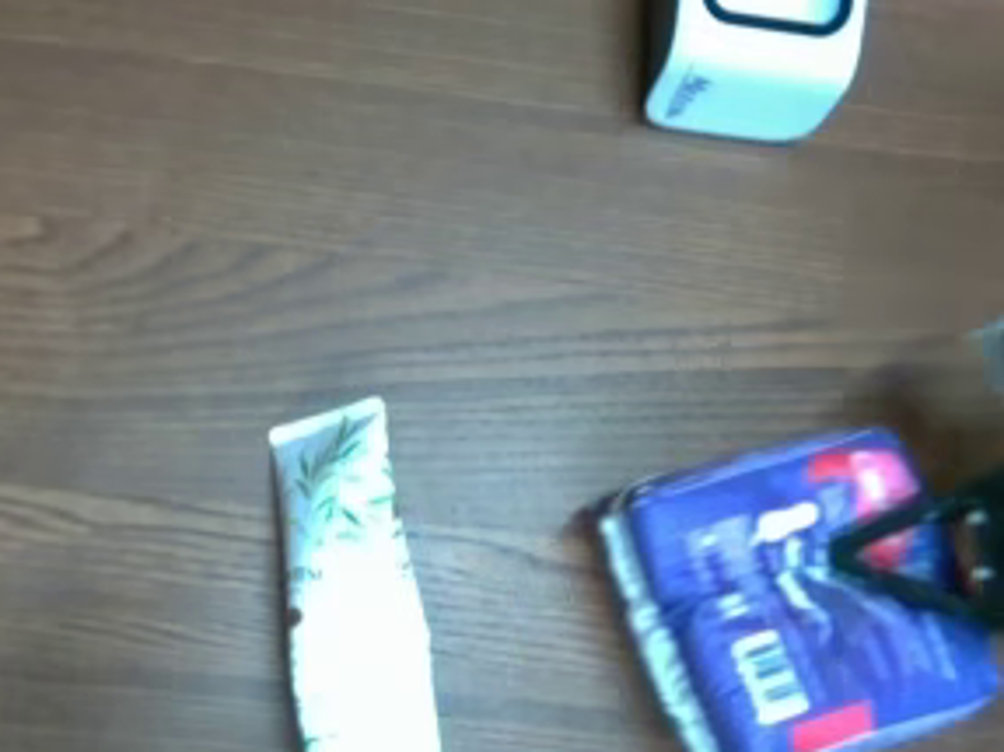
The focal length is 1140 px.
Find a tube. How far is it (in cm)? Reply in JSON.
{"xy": [362, 659], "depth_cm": 44.5}
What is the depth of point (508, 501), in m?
0.516
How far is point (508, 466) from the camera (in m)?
0.520
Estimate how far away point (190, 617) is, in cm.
48.6
